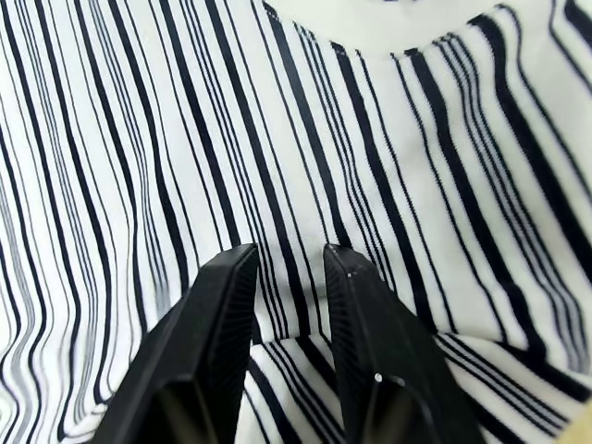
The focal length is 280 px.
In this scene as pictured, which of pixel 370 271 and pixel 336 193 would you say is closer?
pixel 370 271

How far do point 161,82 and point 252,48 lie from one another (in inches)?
1.63

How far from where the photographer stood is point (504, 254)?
0.279 feet

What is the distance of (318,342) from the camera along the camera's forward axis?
0.105 meters

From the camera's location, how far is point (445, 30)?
0.085 metres

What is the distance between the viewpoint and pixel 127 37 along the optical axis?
0.116 m

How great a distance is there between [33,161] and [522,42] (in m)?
0.196

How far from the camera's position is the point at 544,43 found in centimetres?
7.5

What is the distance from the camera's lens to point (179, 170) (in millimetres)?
116

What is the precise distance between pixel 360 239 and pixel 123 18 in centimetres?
13.3

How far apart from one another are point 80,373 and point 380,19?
19.3cm

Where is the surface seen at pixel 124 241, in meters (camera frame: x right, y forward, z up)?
(-0.079, 0.127, -0.002)

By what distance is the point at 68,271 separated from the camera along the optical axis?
0.444ft

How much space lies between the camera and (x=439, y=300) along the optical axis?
0.094m

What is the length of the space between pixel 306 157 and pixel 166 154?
60 millimetres

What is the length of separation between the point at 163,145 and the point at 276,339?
0.092m

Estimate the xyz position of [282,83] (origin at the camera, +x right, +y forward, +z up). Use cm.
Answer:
(-0.6, 10.2, 5.6)

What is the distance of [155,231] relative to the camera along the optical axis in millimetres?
121

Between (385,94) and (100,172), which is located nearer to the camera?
(385,94)

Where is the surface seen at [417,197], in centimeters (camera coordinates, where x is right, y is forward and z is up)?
(4.0, 9.3, 1.3)

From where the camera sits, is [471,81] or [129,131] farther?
[129,131]
